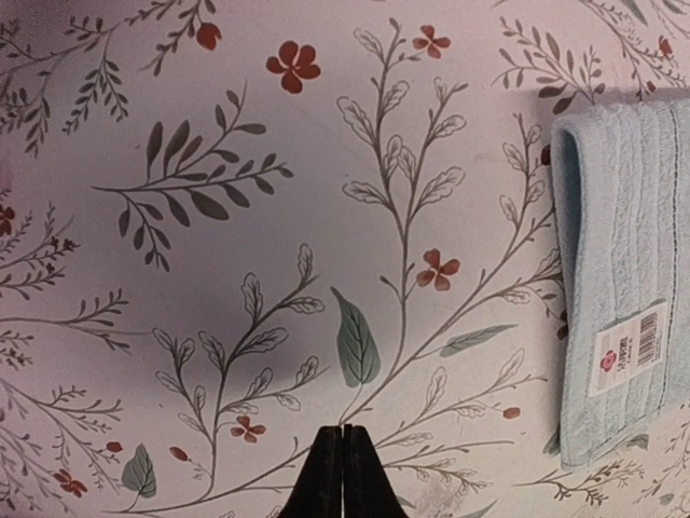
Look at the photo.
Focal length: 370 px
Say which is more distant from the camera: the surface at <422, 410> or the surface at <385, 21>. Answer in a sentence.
The surface at <422, 410> is further.

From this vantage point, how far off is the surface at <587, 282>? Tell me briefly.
Around 11.0 cm.

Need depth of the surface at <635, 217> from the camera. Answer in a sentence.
I'd estimate 11.1 cm.

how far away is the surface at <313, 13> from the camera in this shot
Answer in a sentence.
The surface at <313, 13> sits about 10.1 cm away.

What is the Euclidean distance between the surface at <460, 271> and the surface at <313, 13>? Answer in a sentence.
I get 9.7 cm.

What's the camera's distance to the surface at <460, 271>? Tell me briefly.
About 11.6 cm.

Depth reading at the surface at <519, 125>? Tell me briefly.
11.0 cm.

